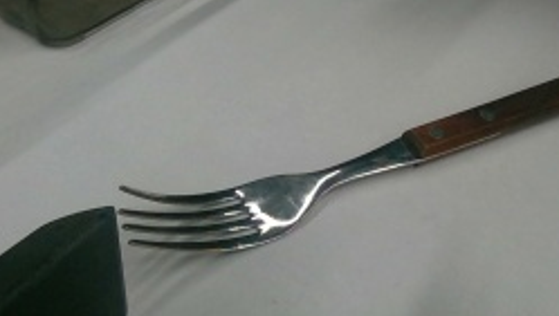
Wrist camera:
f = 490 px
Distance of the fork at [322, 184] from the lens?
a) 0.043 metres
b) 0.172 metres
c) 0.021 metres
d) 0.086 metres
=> b
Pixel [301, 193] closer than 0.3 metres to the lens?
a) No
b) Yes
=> b
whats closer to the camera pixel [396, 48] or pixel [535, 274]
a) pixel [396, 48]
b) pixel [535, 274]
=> b
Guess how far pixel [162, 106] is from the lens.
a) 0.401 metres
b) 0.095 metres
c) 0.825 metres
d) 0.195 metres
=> d
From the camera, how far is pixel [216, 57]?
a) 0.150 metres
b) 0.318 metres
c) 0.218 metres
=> c
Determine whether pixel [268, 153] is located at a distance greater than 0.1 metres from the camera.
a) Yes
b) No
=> a
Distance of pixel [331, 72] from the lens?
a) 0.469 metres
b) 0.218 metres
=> b
